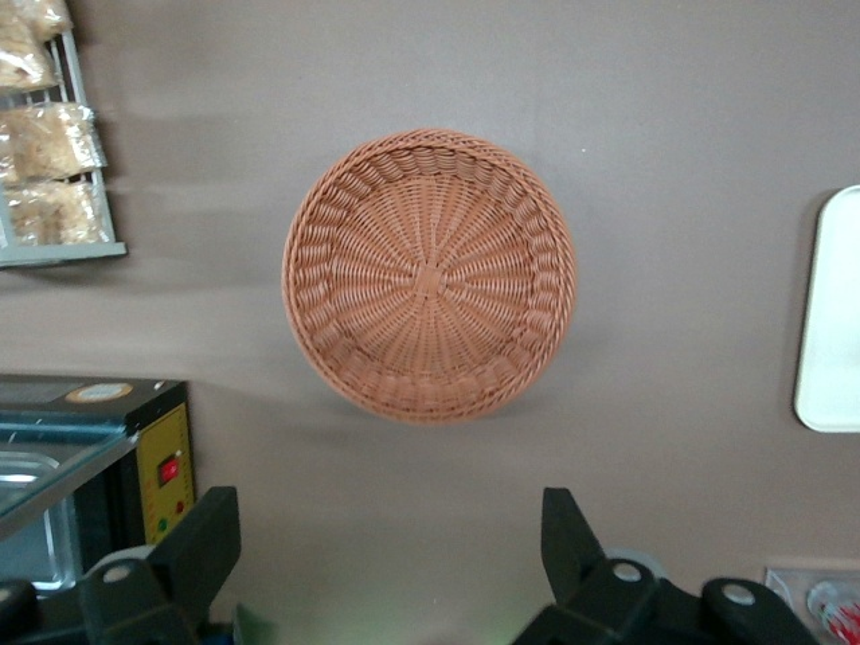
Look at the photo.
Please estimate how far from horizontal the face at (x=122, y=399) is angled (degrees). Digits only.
88
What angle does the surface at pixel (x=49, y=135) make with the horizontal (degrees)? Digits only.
5
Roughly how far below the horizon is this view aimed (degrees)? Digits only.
79
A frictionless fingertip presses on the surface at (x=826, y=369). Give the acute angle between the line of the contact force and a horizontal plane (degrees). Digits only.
89
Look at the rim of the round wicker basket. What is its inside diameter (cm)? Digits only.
27.4
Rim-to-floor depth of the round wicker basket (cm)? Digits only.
4.3
